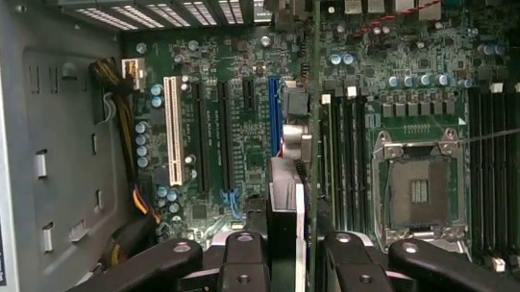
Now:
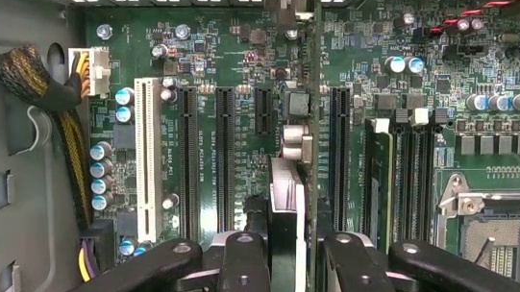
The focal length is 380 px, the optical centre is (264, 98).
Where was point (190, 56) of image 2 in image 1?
[199, 61]
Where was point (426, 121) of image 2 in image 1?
[355, 94]
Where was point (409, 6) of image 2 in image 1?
[342, 20]
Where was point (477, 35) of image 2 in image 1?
[389, 37]
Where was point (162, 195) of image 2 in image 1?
[184, 155]
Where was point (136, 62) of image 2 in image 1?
[162, 67]
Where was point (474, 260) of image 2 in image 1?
[399, 190]
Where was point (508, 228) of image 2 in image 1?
[421, 166]
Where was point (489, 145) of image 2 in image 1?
[402, 110]
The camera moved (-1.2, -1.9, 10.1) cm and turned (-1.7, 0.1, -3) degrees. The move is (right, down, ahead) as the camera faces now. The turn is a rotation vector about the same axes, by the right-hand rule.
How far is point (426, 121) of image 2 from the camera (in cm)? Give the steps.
Same point in image 1: (355, 94)
Lens distortion: small
With the camera's turn undone = (355, 94) rotated by (1.7, -0.1, 3) degrees = (355, 87)
Shift in x = 355 − 426 = -71 px
Pixels from centre = 355 − 264 = 91 px
Depth = (focal length × move right − pixels from centre × move ahead) ÷ shift = (380 × (-1.2) − 91 × 10.1) ÷ (-71) = (-456 − 919.1) ÷ (-71) = -1375.1 ÷ (-71) = 19.4 cm
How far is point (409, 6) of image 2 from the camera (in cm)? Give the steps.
Same point in image 1: (342, 20)
Lens distortion: small
With the camera's turn undone = (342, 20) rotated by (1.7, -0.1, 3) degrees = (346, 12)
Shift in x = 346 − 409 = -63 px
Pixels from centre = 346 − 264 = 82 px
Depth = (focal length × move right − pixels from centre × move ahead) ÷ shift = (380 × (-1.2) − 82 × 10.1) ÷ (-63) = (-456 − 828.2) ÷ (-63) = -1284.2 ÷ (-63) = 20.4 cm
